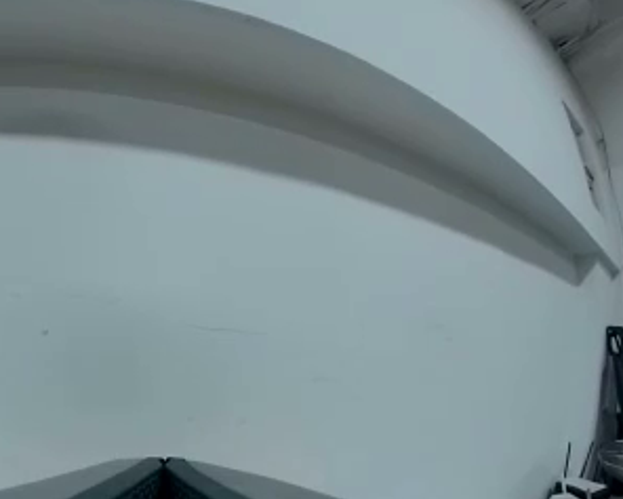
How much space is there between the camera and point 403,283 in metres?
0.718

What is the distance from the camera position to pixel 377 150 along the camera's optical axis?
0.759 meters

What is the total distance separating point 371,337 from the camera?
2.085 feet

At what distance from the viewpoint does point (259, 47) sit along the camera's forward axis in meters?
0.478

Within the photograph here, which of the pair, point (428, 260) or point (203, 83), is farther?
point (428, 260)

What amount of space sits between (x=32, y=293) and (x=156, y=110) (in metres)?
0.359

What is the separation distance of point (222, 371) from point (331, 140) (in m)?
0.500

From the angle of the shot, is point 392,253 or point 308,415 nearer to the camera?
point 308,415

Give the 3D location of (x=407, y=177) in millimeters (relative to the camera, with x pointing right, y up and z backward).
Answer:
(227, 166, -803)

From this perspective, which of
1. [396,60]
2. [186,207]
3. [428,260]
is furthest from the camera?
[428,260]

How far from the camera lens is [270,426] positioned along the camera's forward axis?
47.5cm

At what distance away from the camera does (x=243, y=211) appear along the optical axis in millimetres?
524

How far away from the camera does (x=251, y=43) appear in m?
0.466

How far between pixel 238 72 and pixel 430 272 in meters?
0.579

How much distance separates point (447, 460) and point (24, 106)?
117.1cm

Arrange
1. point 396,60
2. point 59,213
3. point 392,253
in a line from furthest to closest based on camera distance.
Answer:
point 392,253
point 396,60
point 59,213

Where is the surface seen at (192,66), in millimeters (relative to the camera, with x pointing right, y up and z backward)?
(-173, 319, -492)

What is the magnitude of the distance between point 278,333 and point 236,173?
0.276m

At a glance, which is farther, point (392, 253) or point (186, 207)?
point (392, 253)

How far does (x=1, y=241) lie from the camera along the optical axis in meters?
0.290

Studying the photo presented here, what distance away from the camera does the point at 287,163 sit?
601 mm

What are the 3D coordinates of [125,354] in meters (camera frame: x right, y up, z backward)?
(-0.246, -0.143, -0.363)

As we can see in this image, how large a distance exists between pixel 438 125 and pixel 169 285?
637 mm
